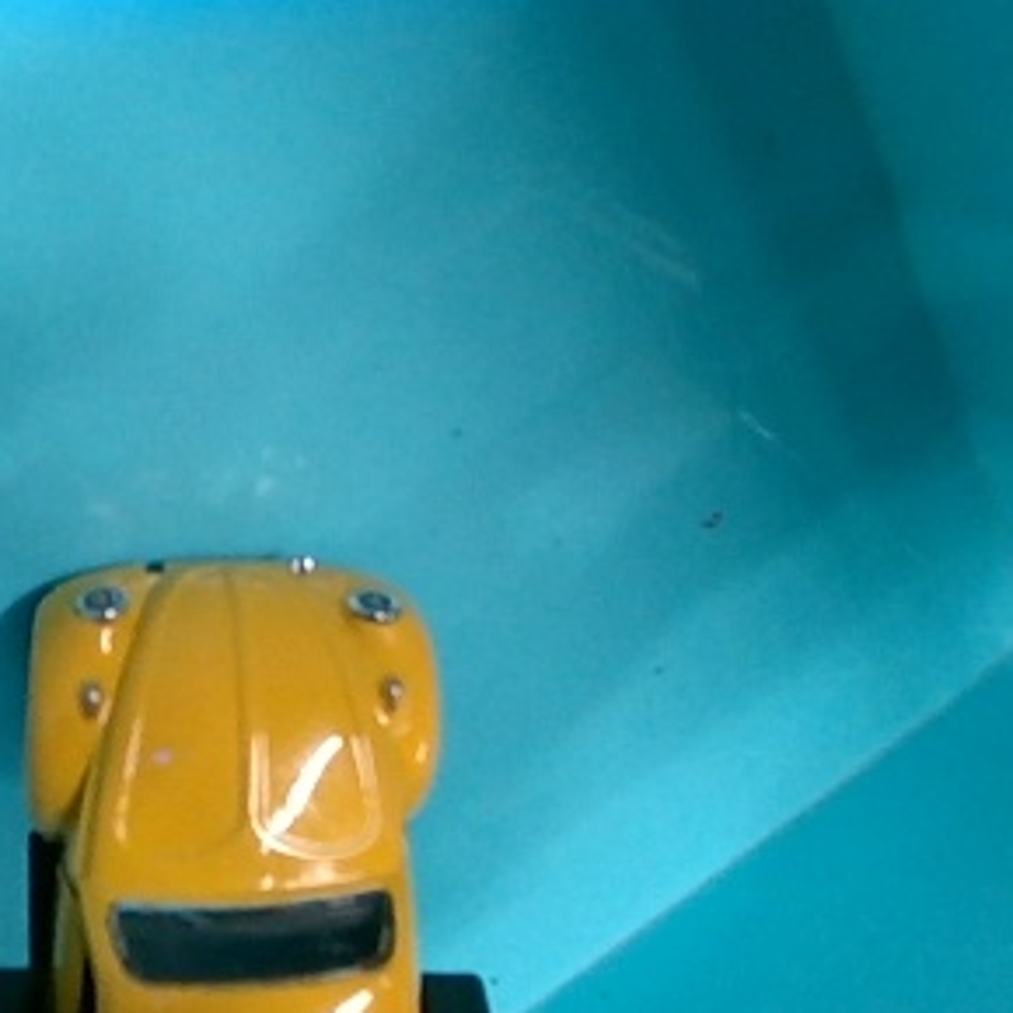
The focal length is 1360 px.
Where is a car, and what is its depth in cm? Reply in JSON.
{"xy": [232, 710], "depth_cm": 14.7}
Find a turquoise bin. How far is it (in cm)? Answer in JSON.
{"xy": [784, 211], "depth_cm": 17.5}
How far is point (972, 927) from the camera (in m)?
0.219
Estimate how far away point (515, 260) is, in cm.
16.6
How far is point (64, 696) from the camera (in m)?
0.148
